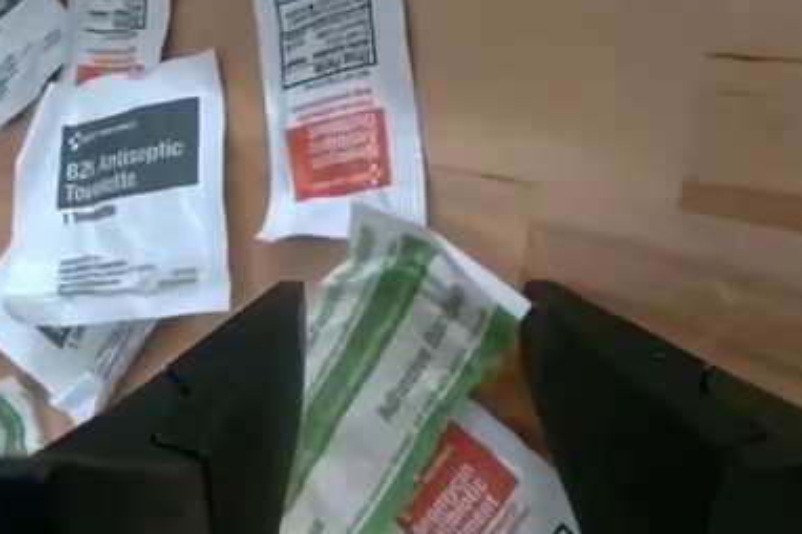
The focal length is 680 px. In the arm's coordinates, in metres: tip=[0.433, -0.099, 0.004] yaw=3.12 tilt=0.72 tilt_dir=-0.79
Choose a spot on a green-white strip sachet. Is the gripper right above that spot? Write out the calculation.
Green-white strip sachet: pixel (389, 366)
Going straight down, the gripper lands at: (443, 302)
Offset right in the image ≈ -0.012 m
Offset up in the image ≈ -0.011 m
Image right, in the arm's axes = (cos(yaw), sin(yaw)) = (cos(3.12), sin(3.12)) = (-1.000, 0.022)
Image up, in the arm's axes = (-sin(yaw), cos(yaw)) = (-0.022, -1.000)
Move = offset right × image right + offset up × image up = -0.012 × (-1.000, 0.022) + (-0.011) × (-0.022, -1.000) = (0.012, 0.011) m
Target = tip + move = (0.433, -0.099) + (0.012, 0.011) = (0.445, -0.088) m
Distance to move = √(0.012² + 0.011²) = 0.016 m
Lined up (within 0.02 m)? 0.016 < 0.02, so yes
